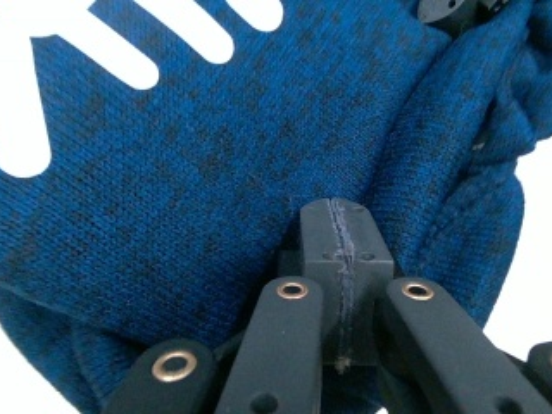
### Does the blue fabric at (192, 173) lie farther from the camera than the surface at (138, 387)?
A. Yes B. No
A

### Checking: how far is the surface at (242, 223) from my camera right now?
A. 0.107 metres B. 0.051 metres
A

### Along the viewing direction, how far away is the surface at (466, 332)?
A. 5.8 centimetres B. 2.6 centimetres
A

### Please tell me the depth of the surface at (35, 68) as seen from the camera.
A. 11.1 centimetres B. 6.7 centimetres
A

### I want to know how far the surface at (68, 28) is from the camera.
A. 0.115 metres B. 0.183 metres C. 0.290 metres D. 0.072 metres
A

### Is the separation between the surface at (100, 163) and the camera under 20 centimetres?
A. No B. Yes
B

